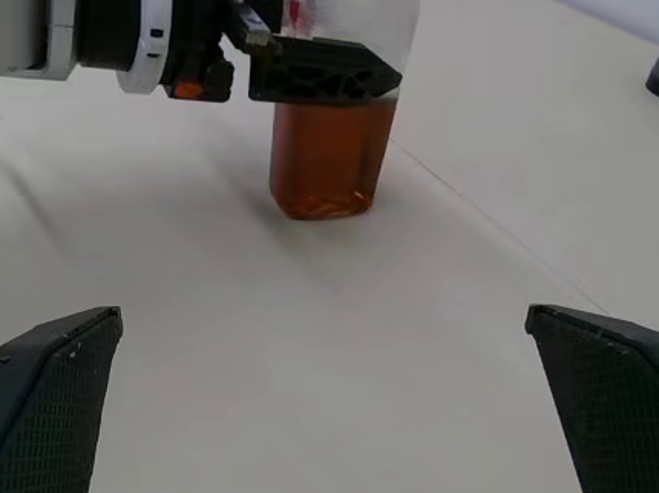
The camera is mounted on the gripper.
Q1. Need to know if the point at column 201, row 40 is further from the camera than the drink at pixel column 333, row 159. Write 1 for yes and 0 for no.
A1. 0

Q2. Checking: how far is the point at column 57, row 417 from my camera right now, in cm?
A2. about 7.0 cm

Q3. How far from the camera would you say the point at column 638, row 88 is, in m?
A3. about 0.530 m

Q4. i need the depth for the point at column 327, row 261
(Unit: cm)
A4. about 30.1 cm

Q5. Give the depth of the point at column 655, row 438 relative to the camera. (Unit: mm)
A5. about 74 mm

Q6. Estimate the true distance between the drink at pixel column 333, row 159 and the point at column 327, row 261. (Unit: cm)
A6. about 5.1 cm

